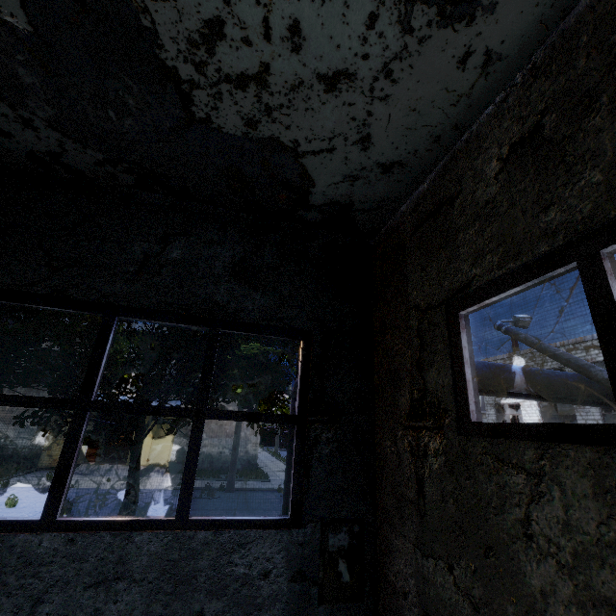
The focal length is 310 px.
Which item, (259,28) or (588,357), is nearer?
(259,28)

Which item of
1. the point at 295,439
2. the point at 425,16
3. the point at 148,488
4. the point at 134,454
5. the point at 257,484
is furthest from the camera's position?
the point at 257,484

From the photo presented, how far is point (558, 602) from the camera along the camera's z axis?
1884mm

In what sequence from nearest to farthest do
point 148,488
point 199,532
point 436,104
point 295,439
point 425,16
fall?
point 425,16 < point 436,104 < point 199,532 < point 295,439 < point 148,488

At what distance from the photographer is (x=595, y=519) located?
1.77 m

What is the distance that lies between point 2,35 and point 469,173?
4.61 metres

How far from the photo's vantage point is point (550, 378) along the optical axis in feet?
21.7

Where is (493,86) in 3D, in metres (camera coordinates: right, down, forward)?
(1.76, -2.11, 2.93)

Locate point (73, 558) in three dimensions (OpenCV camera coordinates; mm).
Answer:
(-2365, 2530, 3107)

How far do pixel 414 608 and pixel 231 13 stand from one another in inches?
225

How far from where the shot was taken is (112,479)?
18969 millimetres

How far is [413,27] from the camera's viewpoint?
100 inches

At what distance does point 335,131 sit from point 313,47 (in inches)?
33.9

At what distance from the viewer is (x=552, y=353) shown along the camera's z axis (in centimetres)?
761

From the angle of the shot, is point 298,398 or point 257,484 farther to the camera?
point 257,484

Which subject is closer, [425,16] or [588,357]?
[425,16]

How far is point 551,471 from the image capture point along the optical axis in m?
2.04

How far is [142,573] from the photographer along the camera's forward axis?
321cm

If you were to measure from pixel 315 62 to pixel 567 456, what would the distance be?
368 cm

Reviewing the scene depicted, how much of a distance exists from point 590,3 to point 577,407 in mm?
29238

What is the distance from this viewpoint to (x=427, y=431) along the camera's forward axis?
3.28 meters

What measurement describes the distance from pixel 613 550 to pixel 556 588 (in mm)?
496

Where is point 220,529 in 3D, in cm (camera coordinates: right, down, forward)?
(-100, 255, 354)
